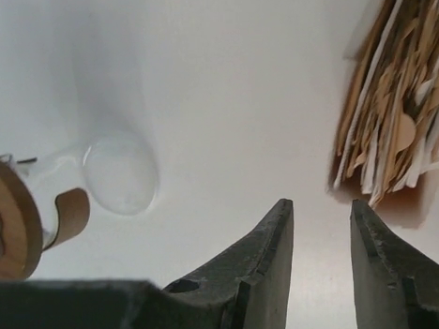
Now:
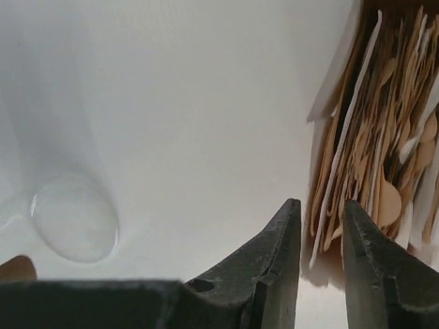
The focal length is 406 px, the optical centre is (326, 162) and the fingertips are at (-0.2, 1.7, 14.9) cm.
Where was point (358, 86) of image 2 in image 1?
[382, 44]
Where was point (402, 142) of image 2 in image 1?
[419, 83]
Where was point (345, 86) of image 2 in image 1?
[374, 36]
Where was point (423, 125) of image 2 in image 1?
[437, 71]
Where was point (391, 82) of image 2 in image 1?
[412, 34]
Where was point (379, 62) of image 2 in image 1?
[402, 25]
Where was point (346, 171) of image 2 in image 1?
[370, 109]
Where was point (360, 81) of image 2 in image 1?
[384, 39]
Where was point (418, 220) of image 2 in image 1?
[429, 146]
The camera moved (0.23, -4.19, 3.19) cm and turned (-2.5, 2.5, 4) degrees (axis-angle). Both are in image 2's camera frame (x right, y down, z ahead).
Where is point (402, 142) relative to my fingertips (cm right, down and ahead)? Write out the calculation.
Same point in image 1: (419, 83)
Lens distortion: small
With the camera's turn undone = (419, 83) rotated by (2.5, -2.5, -4) degrees = (395, 60)
Shift in y = 60 - 142 = -82 px
Pixels from centre = 60 - 162 = -102 px
Depth = (focal length * move down - pixels from centre * move ahead) / shift = (406 * (-4.19) - (-102) * 3.19) / (-82) = (-1701.14 - (-325.38)) / (-82) = -1375.76 / (-82) = 16.8 cm
Right of the camera = (x - centre x) * depth / focal length = (402 - 326) * 16.8 / 406 = 3.1 cm
Down from the camera = (y - centre y) * depth / focal length = (142 - 162) * 16.8 / 406 = -0.8 cm
From the fingertips = (right, down, depth) - fingertips = (3.1, -0.8, 16.8) - (-0.2, 1.7, 14.9) = (3.3, -2.5, 1.9) cm
Between the fingers? no
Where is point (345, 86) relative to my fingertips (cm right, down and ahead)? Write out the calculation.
Same point in image 1: (374, 36)
Lens distortion: small
With the camera's turn undone = (374, 36) rotated by (2.5, -2.5, -4) degrees = (347, 14)
Shift in y = 14 - 86 = -72 px
Pixels from centre = 14 - 162 = -148 px
Depth = (focal length * move down - pixels from centre * move ahead) / shift = (406 * (-4.19) - (-148) * 3.19) / (-72) = (-1701.14 - (-472.12)) / (-72) = -1229.02 / (-72) = 17.1 cm
Right of the camera = (x - centre x) * depth / focal length = (345 - 326) * 17.1 / 406 = 0.8 cm
Down from the camera = (y - centre y) * depth / focal length = (86 - 162) * 17.1 / 406 = -3.2 cm
From the fingertips = (right, down, depth) - fingertips = (0.8, -3.2, 17.1) - (-0.2, 1.7, 14.9) = (1.0, -4.9, 2.2) cm
Between the fingers? no
